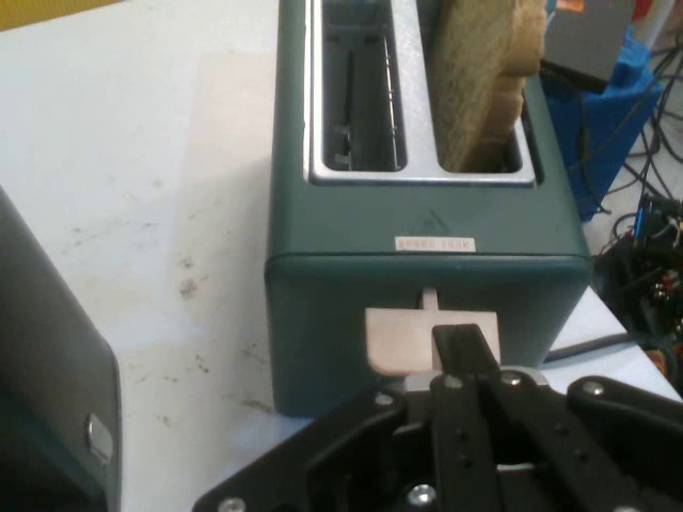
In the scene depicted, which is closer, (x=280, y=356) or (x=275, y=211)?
(x=275, y=211)

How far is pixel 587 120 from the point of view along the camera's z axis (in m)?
0.942

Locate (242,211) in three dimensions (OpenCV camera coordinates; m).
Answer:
(-0.071, -0.031, 0.458)

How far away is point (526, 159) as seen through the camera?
27.8cm

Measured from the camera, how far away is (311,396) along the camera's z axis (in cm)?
34.1

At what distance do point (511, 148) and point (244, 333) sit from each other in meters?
0.201

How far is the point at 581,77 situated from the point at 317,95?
66.8cm

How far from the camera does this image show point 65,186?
46.3 cm

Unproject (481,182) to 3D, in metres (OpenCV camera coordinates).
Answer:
(0.058, -0.030, 0.269)

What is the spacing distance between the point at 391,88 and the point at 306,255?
12.0cm

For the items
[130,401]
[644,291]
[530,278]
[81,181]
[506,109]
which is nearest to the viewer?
[530,278]

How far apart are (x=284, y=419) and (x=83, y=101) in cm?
31.2

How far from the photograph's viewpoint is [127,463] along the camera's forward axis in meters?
0.351

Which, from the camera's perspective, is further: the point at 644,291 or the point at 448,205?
the point at 644,291

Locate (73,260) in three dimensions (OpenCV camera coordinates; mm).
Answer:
(-177, 4, 427)

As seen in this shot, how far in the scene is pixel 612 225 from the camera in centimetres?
118.1

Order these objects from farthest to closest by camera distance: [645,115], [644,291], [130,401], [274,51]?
[645,115]
[644,291]
[274,51]
[130,401]

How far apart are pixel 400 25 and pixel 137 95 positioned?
27.6cm

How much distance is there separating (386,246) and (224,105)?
1.042ft

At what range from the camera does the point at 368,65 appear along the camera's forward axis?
0.388 metres

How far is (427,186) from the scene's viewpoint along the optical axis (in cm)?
26.7

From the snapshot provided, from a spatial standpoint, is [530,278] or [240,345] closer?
[530,278]

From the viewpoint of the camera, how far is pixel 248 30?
57.7 centimetres
